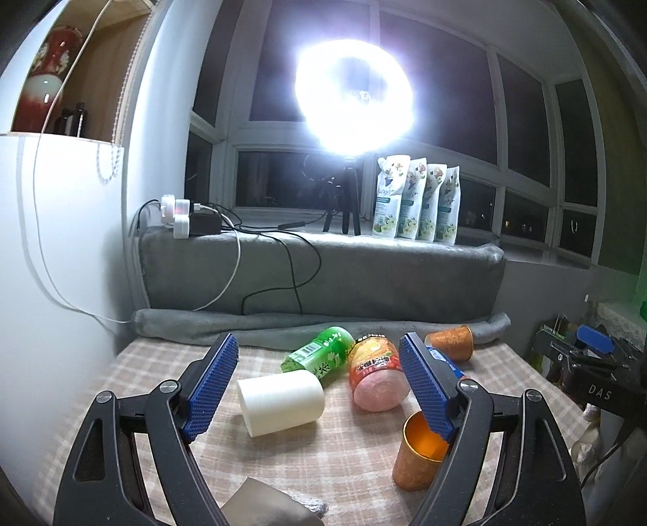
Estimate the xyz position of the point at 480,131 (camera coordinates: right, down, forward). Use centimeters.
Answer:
(99.2, -84.4, 111.4)

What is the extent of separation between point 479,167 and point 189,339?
157.6 centimetres

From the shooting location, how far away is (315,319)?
470mm

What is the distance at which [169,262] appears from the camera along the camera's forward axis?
0.433 metres

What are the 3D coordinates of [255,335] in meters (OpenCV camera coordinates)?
(-0.114, 0.120, 0.433)

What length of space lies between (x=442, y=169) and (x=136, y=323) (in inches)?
32.11

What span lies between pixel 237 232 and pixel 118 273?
287mm

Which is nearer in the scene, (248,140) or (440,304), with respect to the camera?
(440,304)

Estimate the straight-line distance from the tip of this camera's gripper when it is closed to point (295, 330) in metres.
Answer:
0.323

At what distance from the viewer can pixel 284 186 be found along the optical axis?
46.77 inches

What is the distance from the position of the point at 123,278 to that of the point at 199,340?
9.24 inches

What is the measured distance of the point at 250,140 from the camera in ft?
3.446

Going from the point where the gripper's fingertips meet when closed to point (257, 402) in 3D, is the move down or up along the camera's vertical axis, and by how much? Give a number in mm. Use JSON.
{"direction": "down", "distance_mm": 108}

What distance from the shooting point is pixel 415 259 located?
466 mm

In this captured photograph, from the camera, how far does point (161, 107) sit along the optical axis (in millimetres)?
437

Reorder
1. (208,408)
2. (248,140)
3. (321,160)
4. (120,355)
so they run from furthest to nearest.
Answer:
(321,160)
(248,140)
(120,355)
(208,408)

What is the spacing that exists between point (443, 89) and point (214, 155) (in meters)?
1.323

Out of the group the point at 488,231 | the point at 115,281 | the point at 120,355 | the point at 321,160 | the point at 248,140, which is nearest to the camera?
the point at 120,355

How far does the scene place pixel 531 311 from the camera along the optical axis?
538mm

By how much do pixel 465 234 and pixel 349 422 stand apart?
4.406ft

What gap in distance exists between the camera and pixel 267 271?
17.76 inches

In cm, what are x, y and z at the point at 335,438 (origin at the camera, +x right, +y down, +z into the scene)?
(2.0, 21.1, 25.8)

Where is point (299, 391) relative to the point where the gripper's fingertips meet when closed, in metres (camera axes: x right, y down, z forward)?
(-0.022, 0.105, 0.132)

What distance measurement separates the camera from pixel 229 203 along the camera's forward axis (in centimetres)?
112.3

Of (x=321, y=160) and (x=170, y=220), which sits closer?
(x=170, y=220)

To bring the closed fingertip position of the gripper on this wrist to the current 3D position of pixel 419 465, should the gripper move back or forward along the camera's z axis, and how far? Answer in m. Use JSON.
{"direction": "forward", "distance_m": 0.024}

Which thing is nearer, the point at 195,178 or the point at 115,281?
the point at 115,281
